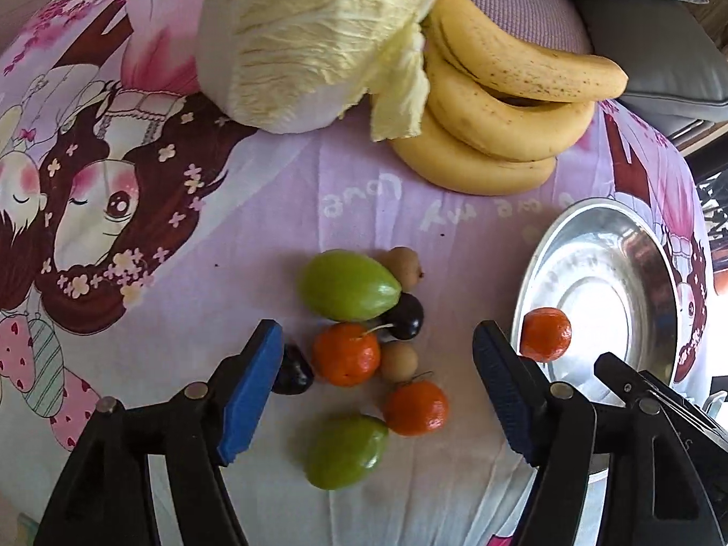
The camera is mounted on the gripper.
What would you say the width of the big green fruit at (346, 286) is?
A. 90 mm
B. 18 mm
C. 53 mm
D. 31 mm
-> C
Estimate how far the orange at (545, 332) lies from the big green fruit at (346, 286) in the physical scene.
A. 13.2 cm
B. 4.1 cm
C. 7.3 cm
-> A
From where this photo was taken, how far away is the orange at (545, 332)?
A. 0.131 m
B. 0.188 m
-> B
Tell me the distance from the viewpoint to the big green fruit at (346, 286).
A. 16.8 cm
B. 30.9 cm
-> A
